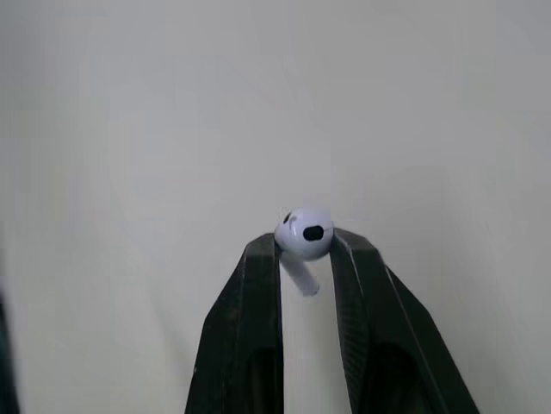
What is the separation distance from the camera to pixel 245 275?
0.07 m

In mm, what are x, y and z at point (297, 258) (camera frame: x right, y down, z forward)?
(6, 14, 95)

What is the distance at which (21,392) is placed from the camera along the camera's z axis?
0.15m

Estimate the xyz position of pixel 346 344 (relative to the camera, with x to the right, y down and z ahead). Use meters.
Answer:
(0.016, 0.031, 0.077)

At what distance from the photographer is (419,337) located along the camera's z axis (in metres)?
0.06

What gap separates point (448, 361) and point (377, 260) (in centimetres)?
2.4

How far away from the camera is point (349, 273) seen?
3.00 inches

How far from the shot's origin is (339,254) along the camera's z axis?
8.6 centimetres

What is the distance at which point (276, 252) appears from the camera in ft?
0.27

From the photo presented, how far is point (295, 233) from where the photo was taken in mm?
89

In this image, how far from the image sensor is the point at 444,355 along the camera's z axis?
0.06m

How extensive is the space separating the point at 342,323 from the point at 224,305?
30mm

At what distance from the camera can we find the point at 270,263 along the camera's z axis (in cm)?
7.5

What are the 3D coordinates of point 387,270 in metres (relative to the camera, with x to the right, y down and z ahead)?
(0.025, 0.014, 0.074)
